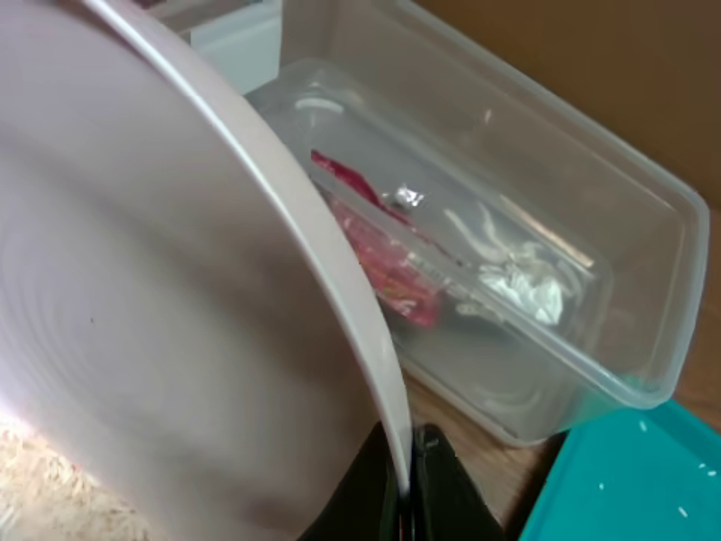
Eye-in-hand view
(1) Who's farther from the camera here, pixel (x=487, y=322) or pixel (x=232, y=33)?
Solution: pixel (x=232, y=33)
(2) Tell me the distance from the viewpoint to pixel (x=651, y=62). Use centimetres. Leave out the unit.
Solution: 45
(3) Find the depth of pixel (x=717, y=418). Use centimetres. Leave out the unit.
Solution: 33
(4) Where along the depth axis is pixel (x=586, y=373), counting from the camera? Use centimetres. Leave out the unit.
Solution: 20
(5) Is pixel (x=625, y=148) more than 60 centimetres from where the picture was taken?
Solution: no
